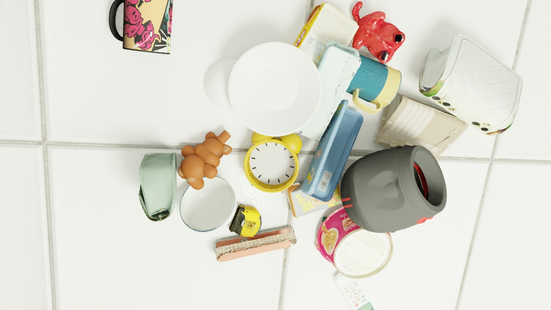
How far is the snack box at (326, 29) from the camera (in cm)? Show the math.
Endpoints: (348, 16), (315, 64)
Actual size ≈ 11.3 cm
Size in the image = √((348 − 315)² + (64 − 16)²) = 58 px
Focal length ≈ 390 px
Depth = focal length × actual size / size in the image = 390 × 11.3 / 58 = 76.0 cm
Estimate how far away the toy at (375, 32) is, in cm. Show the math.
Endpoints: (351, 10), (405, 39)
Actual size ≈ 12.4 cm
Size in the image = √((405 − 351)² + (39 − 10)²) = 61 px
Depth = focal length × actual size / size in the image = 390 × 12.4 / 61 = 79.3 cm
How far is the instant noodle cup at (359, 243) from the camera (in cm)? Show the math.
Endpoints: (318, 228), (385, 265)
Actual size ≈ 17.6 cm
Size in the image = √((385 − 318)² + (265 − 228)²) = 77 px
Depth = focal length × actual size / size in the image = 390 × 17.6 / 77 = 89.1 cm
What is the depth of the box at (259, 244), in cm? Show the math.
Endpoints: (214, 252), (294, 235)
Actual size ≈ 18.4 cm
Size in the image = √((294 − 214)² + (252 − 235)²) = 82 px
Depth = focal length × actual size / size in the image = 390 × 18.4 / 82 = 87.5 cm
